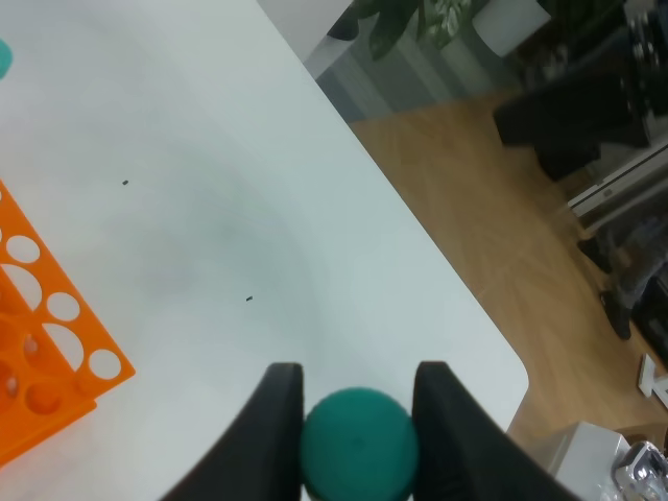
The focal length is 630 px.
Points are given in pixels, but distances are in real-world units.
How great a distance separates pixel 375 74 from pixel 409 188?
0.705 metres

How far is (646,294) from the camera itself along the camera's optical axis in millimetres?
3330

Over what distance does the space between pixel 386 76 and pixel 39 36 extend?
2.695 meters

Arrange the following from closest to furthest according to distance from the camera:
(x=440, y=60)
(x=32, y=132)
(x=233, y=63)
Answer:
1. (x=32, y=132)
2. (x=233, y=63)
3. (x=440, y=60)

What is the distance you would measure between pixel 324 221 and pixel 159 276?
0.213m

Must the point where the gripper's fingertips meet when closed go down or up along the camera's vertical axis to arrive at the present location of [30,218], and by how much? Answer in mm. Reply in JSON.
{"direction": "up", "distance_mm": 52}

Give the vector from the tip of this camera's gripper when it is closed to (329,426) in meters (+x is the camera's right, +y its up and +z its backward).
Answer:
(-0.005, 0.001, 0.015)

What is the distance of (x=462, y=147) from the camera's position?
323.0 centimetres

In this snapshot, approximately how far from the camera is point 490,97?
405.4cm

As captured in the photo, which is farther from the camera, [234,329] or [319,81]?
[319,81]

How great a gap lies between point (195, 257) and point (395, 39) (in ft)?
4.378

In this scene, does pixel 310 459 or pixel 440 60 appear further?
pixel 440 60

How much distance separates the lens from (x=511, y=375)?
2.320 feet

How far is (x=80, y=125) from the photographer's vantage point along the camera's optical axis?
0.464 m

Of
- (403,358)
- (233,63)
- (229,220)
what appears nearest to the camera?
(229,220)

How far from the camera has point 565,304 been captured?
2998 mm

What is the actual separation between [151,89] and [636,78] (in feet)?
1.306

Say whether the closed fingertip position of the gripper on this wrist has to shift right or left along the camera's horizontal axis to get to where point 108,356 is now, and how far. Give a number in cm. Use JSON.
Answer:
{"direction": "left", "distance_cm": 12.7}

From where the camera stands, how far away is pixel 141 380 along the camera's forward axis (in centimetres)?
38.4

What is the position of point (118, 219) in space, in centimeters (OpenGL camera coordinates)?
(-15.3, 2.4, -44.0)

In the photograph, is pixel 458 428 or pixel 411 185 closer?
pixel 458 428

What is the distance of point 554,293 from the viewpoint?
9.784 ft

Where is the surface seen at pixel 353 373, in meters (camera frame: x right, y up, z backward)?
(0.011, -0.098, -0.522)

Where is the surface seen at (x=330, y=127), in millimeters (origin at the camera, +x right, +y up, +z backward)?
(-11, 146, -728)

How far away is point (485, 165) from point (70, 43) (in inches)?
117.81

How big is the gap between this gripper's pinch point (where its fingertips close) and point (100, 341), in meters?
0.222

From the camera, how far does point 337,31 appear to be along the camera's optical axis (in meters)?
1.699
